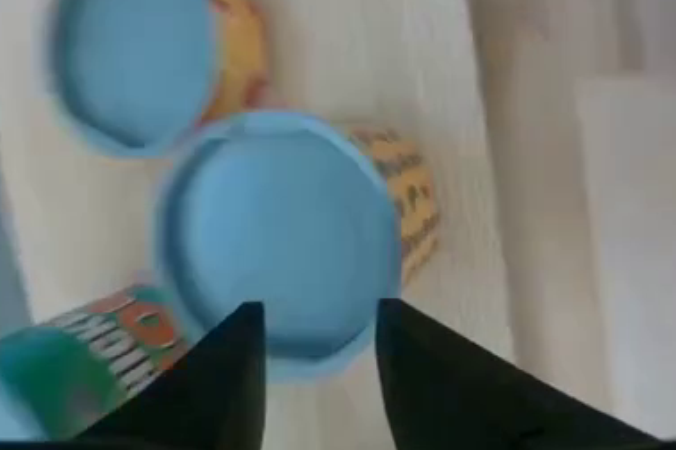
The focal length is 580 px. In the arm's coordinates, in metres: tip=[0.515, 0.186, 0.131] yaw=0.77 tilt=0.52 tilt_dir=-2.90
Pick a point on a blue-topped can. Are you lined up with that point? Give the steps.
Blue-topped can: at (277, 238)
Where the gripper would land: (366, 294)
Offset right in the image ≈ -0.023 m
Offset up in the image ≈ 0.012 m
Image right, in the arm's axes = (cos(yaw), sin(yaw)) = (cos(0.77), sin(0.77)) = (0.718, 0.696)
Image up, in the arm's axes = (-sin(yaw), cos(yaw)) = (-0.696, 0.718)
Move = offset right · image right + offset up · image up = -0.023 · (0.718, 0.696) + 0.012 · (-0.696, 0.718) = (-0.025, -0.007) m
Target = tip + move = (0.515, 0.186) + (-0.025, -0.007) = (0.490, 0.179) m
Distance to move = √((-0.025)² + (-0.007)²) = 0.026 m
Lined up (within 0.02 m)? 0.026 ≥ 0.02, so no
